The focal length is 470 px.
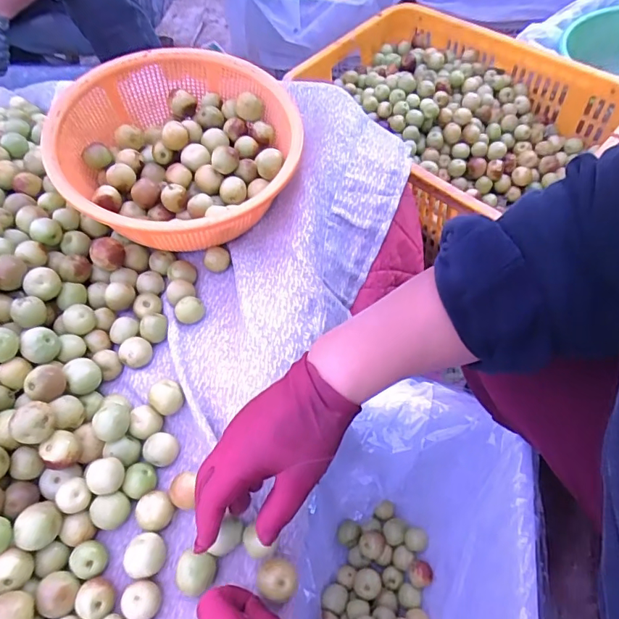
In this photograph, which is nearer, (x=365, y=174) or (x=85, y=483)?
(x=85, y=483)

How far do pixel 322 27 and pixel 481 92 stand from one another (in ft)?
1.332

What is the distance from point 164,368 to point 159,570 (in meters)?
0.177

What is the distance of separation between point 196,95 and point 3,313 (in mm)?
350

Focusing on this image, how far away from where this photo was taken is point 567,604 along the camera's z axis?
611 mm

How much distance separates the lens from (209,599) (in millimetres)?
327

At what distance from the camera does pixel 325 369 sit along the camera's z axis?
12.35 inches

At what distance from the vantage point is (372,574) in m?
0.578

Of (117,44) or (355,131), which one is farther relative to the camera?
(117,44)

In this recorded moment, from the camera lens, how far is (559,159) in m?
0.874

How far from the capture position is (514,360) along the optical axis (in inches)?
12.27

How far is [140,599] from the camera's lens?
1.160 ft

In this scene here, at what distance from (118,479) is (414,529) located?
1.246ft

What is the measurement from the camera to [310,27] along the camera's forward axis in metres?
1.087

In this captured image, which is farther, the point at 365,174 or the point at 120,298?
the point at 365,174

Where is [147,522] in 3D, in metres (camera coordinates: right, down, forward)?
(-0.130, 0.171, 0.381)

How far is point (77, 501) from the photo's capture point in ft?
1.256

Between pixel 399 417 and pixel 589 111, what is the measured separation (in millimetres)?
755

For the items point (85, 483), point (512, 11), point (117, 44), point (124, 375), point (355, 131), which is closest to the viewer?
point (85, 483)

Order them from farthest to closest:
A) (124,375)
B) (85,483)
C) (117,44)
(117,44) → (124,375) → (85,483)

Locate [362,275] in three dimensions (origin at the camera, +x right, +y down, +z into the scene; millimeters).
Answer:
(63, -40, 558)

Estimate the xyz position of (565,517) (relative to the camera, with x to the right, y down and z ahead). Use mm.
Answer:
(356, 290, 662)

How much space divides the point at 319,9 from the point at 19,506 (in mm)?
1134
